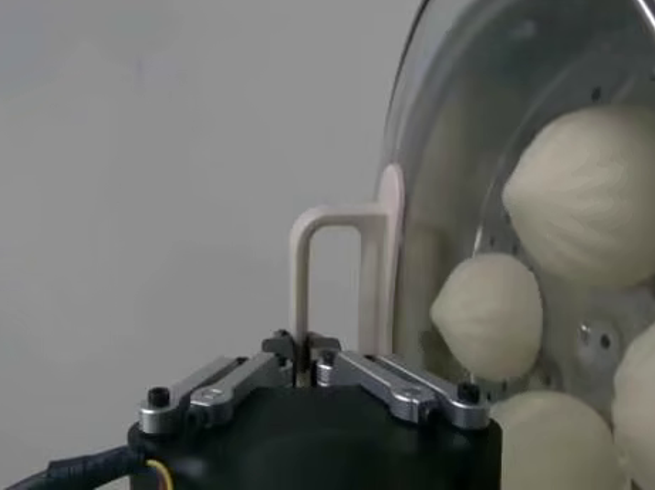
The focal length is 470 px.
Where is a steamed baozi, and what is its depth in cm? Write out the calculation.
Location: (600, 183)
Opposite edges: (598, 107), (598, 286)
Size in pixels = 286 - 107 = 179 px
Real size ≈ 7.5 cm
Depth = focal length · real size / size in pixels = 470 · 7.5 / 179 = 19.7 cm
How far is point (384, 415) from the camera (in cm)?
15.4
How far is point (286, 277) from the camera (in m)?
0.556
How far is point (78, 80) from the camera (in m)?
0.521
